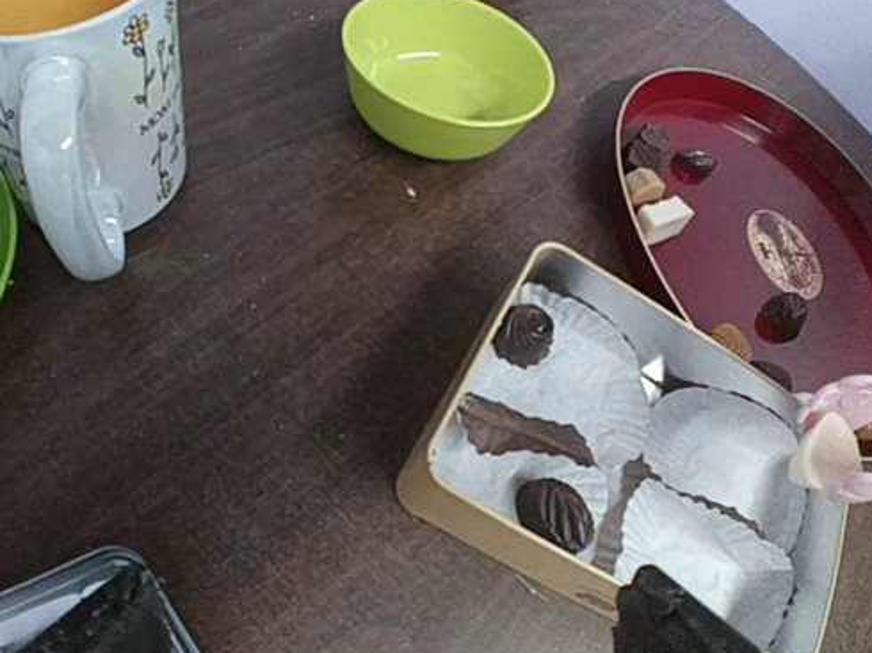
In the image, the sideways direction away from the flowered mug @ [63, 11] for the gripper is right.
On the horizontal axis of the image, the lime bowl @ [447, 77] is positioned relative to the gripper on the right.
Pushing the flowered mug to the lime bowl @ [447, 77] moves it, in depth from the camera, farther
